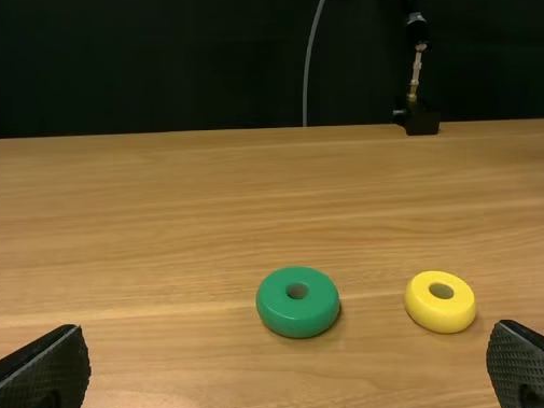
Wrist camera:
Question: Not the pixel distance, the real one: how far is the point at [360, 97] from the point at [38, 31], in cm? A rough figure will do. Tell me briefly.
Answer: The straight-line distance between the point at [360, 97] and the point at [38, 31] is 49 cm.

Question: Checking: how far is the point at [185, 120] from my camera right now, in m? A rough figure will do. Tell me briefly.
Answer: Relative to the camera, the point at [185, 120] sits at a depth of 0.68 m.

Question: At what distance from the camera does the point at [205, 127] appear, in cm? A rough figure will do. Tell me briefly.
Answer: The camera is separated from the point at [205, 127] by 69 cm.

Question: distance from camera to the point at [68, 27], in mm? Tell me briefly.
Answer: In this image, the depth of the point at [68, 27] is roughly 601 mm.

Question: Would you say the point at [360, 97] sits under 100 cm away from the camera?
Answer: yes

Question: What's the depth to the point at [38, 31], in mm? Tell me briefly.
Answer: The depth of the point at [38, 31] is 601 mm.

